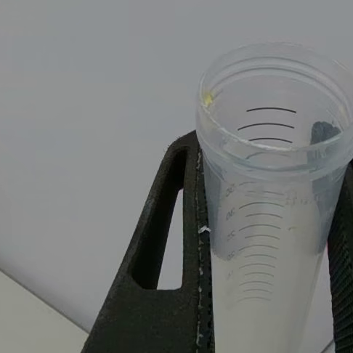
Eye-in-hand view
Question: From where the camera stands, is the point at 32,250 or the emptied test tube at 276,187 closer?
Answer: emptied test tube at 276,187

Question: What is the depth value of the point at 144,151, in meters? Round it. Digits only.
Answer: 0.39

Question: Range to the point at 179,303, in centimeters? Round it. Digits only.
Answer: 11

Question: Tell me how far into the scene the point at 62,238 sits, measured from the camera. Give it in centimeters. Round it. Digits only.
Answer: 44

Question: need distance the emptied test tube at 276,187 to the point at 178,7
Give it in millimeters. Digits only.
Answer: 243

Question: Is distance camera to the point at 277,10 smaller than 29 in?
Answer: Yes.

